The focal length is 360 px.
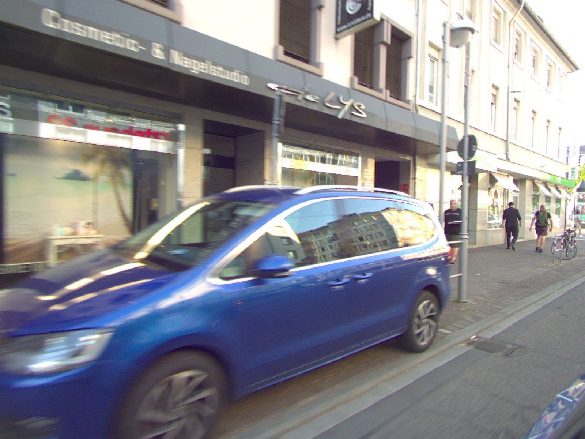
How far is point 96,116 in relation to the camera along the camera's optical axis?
5.88 m

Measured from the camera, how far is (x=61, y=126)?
5.06 metres

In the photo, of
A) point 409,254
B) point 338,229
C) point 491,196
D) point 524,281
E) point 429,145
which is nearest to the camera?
point 338,229

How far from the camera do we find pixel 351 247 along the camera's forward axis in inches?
126

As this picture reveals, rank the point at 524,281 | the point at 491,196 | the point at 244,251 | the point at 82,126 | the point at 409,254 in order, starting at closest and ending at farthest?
the point at 409,254 → the point at 244,251 → the point at 82,126 → the point at 524,281 → the point at 491,196

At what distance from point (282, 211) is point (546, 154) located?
80.4 ft

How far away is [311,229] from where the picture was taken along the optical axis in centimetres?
343

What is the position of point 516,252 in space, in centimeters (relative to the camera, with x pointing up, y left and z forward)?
(-115, -811, 1356)

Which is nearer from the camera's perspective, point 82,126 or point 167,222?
point 167,222

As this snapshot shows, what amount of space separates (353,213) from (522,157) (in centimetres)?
1963

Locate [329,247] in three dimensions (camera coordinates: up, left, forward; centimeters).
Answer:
(-24, -33, 325)

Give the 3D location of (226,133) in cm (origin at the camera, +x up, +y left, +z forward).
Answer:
(189, 151, 820)

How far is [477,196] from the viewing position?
15.5m

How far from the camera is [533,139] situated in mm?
20578

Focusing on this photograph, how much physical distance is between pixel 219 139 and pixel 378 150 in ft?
14.8

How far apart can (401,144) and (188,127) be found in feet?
20.3

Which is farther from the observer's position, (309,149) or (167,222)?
(309,149)

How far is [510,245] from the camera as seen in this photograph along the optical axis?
15.5 metres

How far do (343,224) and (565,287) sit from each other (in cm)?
718

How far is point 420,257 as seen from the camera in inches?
155

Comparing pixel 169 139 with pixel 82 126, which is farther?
pixel 169 139

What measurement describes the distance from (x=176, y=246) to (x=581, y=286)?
28.6 ft

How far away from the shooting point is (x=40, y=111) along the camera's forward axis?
17.2 ft
